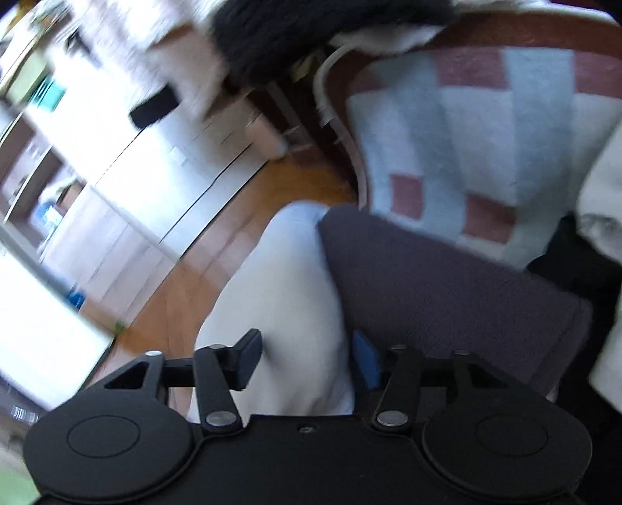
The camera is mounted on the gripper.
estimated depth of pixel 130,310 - 1.220 m
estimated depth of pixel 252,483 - 0.040 m
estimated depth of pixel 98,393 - 0.057 m
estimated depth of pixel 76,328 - 1.145 m
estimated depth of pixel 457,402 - 0.059 m
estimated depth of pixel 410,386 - 0.071 m
